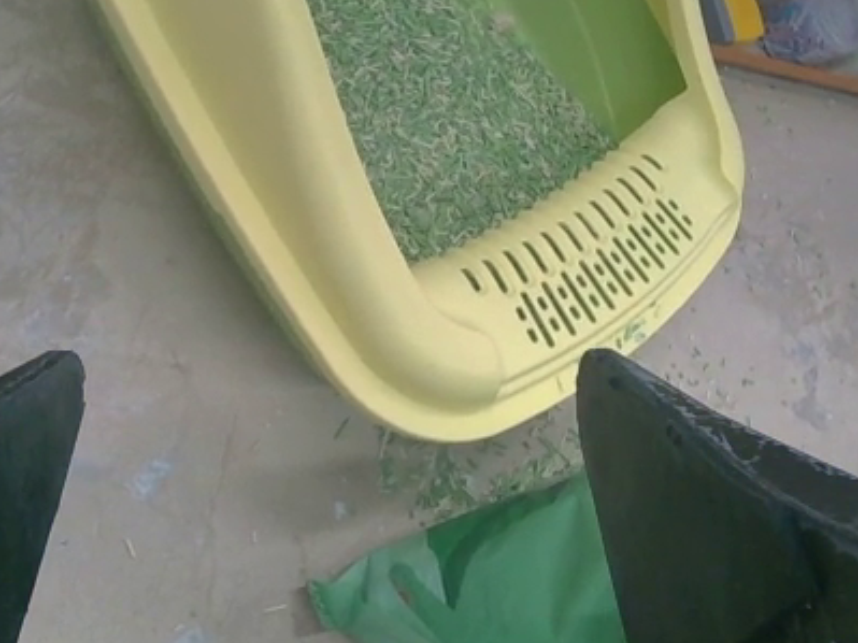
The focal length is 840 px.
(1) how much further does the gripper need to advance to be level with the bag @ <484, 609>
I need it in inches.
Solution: 1.1
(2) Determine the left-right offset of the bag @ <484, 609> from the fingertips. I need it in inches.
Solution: right by 2.0
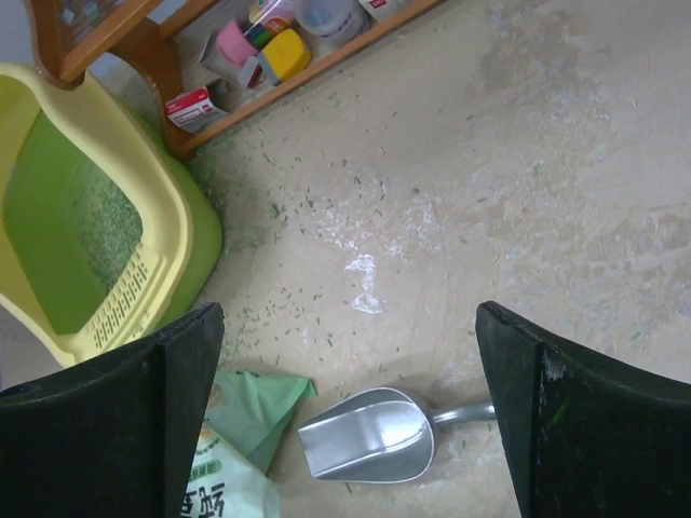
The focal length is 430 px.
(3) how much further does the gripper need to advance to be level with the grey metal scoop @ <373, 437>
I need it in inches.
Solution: 1.7
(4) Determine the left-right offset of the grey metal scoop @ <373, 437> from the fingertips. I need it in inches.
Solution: right by 0.8
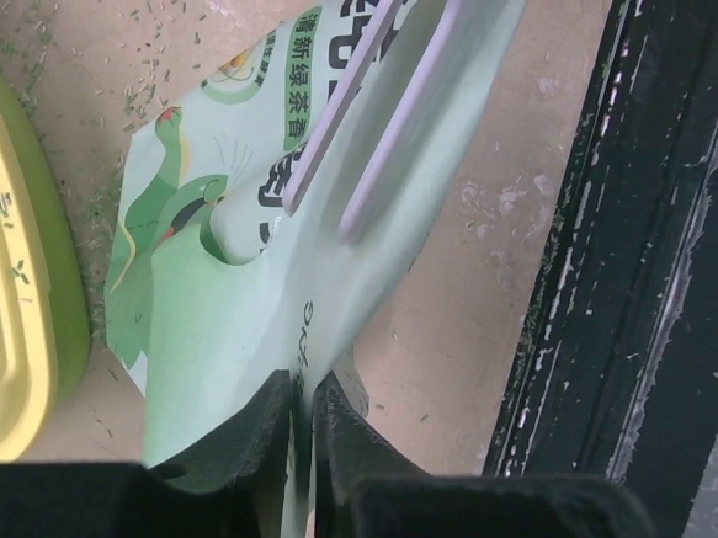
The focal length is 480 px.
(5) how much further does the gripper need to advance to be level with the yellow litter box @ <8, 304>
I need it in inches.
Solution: 3.2
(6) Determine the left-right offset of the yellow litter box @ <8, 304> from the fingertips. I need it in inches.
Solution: left by 6.1
